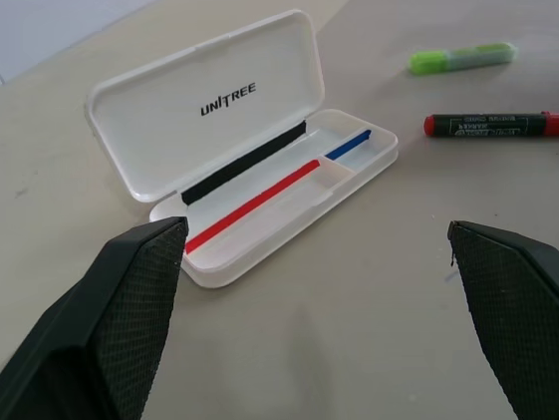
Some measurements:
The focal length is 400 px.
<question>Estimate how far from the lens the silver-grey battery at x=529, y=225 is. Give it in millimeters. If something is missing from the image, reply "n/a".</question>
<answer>n/a</answer>
